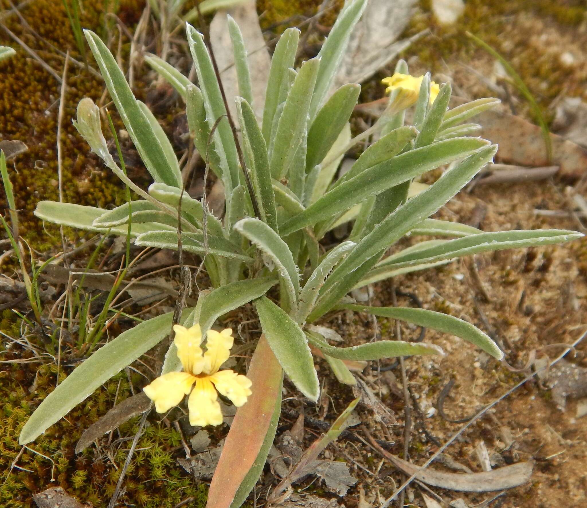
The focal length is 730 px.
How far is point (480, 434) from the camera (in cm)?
21.3
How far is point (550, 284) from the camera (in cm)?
24.3
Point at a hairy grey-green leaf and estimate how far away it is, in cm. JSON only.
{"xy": [382, 179], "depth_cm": 17.7}
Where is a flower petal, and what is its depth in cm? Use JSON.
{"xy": [169, 390], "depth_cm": 14.5}
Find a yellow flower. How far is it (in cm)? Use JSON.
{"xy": [201, 377], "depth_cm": 15.3}
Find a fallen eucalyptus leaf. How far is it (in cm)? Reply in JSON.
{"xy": [114, 419], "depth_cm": 17.9}
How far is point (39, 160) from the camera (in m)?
0.219
